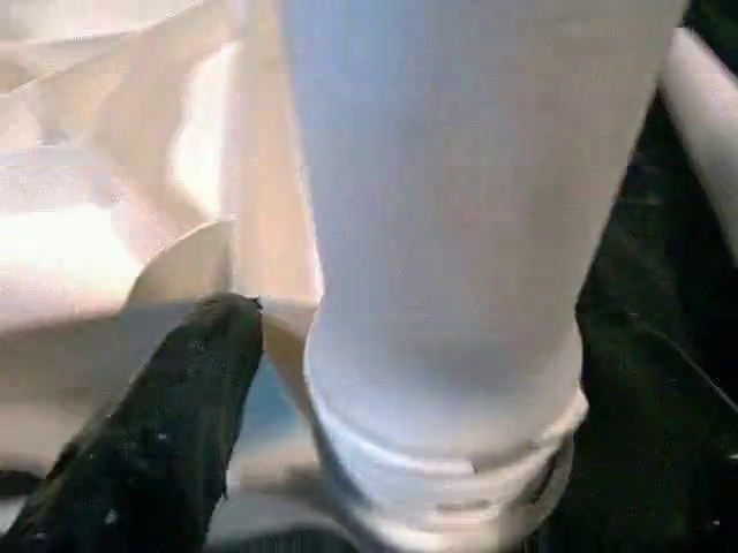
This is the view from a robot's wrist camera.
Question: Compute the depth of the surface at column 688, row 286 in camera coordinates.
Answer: About 193 millimeters.

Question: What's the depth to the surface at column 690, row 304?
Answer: About 186 millimeters.

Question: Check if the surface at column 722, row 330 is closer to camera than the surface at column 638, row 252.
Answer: Yes.

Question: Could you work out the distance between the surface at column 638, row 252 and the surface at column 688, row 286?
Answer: About 26 millimeters.

